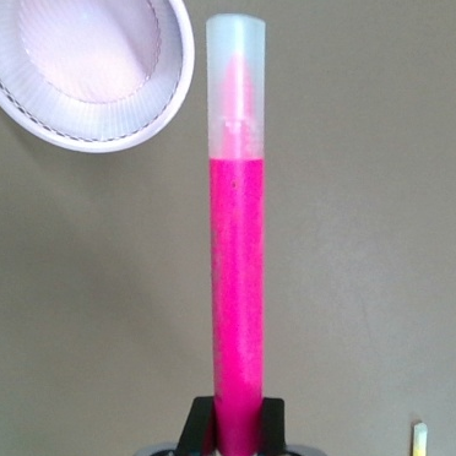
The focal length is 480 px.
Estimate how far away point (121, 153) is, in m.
0.318
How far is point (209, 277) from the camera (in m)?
0.384
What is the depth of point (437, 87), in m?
0.371
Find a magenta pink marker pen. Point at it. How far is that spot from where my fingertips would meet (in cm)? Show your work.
Where the fingertips would meet: pixel (241, 428), depth ≈ 16.4 cm
Magenta pink marker pen: pixel (235, 36), depth ≈ 12.4 cm
Forward = object depth − fingertip depth = 12.4 − 16.4 = -4.0 cm
Right of the fingertips ≈ 0.1 cm
Down from the fingertips ≈ -11.7 cm
Straight-line distance = √(forward² + right² + down²) = √((-4.0)² + 0.1² + (-11.7)²) = 12.4 cm
